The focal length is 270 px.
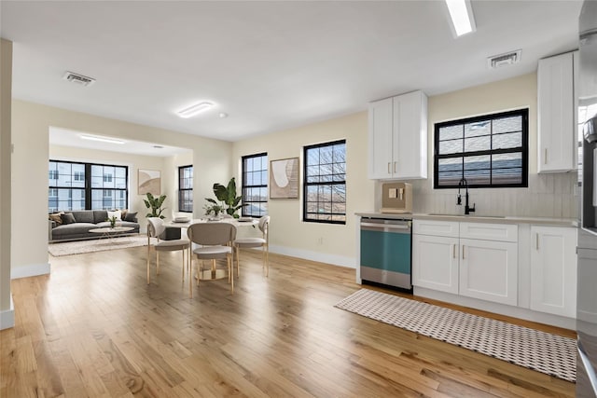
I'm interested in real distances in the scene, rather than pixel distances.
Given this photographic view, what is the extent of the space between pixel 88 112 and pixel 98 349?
13.0ft

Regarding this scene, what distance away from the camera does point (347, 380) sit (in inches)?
67.0

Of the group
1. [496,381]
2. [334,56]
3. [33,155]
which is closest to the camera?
[496,381]

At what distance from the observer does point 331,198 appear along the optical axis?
4.96 m

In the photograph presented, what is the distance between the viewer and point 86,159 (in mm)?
8094

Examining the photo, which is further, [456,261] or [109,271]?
[109,271]

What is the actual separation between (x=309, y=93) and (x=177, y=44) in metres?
1.71

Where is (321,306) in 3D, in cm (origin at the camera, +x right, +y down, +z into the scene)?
(24, 114, 288)

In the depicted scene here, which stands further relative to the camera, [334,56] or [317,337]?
[334,56]

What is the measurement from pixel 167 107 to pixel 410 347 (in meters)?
4.39

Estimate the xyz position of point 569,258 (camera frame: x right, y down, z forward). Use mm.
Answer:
(2369, 522, 2373)

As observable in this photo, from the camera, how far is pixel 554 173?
2.87 metres

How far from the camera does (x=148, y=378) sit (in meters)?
1.70

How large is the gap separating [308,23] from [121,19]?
147 centimetres

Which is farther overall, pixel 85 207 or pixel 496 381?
pixel 85 207

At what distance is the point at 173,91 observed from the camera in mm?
3582

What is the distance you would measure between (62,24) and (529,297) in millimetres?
4727

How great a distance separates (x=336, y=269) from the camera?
14.5ft

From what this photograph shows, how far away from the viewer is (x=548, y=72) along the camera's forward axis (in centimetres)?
267

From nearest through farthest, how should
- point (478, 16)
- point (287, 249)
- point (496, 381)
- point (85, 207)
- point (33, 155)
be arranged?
point (496, 381) → point (478, 16) → point (33, 155) → point (287, 249) → point (85, 207)

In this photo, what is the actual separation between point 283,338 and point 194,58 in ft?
9.06

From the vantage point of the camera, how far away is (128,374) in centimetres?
174

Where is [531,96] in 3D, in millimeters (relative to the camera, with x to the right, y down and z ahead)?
(2572, -1134, 3000)
